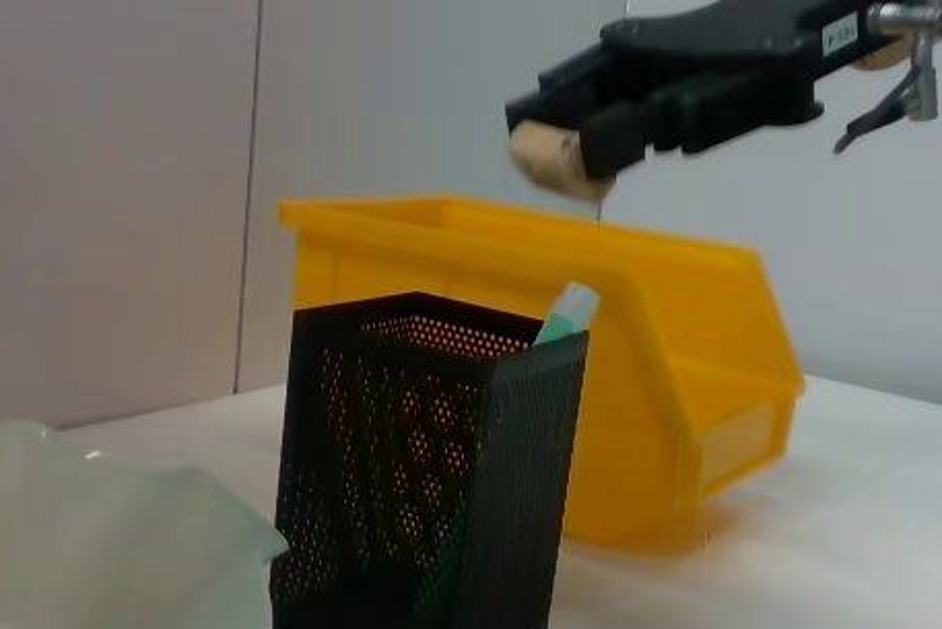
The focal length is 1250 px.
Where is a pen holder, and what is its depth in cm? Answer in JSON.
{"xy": [431, 427], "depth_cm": 37.5}
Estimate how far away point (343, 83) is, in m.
0.72
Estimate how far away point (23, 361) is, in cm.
58.0
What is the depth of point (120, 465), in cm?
41.5
